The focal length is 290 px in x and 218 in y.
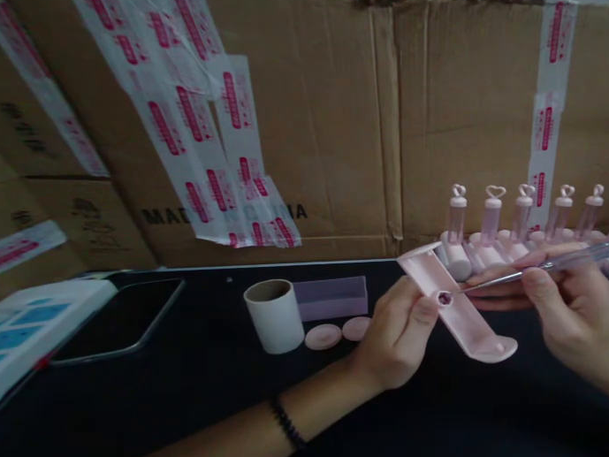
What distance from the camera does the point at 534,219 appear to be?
42.5 cm

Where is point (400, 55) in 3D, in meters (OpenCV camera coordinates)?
(0.114, -0.297, 0.345)

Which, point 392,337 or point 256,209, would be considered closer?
point 392,337

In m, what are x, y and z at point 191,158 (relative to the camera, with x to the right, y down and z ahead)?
(-0.143, -0.131, 0.495)

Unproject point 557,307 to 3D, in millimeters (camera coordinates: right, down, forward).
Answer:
(162, 75, 150)

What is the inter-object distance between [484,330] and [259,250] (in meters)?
0.430

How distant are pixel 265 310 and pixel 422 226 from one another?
29.7 cm

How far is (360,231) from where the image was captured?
51.0 cm

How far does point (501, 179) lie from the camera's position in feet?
1.309

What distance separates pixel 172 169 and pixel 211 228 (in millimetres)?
125

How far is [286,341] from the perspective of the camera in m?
0.349

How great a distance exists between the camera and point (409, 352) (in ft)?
0.673

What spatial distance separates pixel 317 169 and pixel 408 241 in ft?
0.742

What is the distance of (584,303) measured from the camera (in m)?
0.142

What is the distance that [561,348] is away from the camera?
14.5 cm

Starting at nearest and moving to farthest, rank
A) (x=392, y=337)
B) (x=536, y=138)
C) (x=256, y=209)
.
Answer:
1. (x=392, y=337)
2. (x=536, y=138)
3. (x=256, y=209)

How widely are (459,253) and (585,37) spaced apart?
436 millimetres

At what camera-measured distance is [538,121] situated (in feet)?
1.092

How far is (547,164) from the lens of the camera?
0.364m

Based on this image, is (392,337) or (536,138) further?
(536,138)

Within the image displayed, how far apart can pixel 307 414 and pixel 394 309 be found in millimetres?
105

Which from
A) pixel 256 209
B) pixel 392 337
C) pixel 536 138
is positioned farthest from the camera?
pixel 256 209
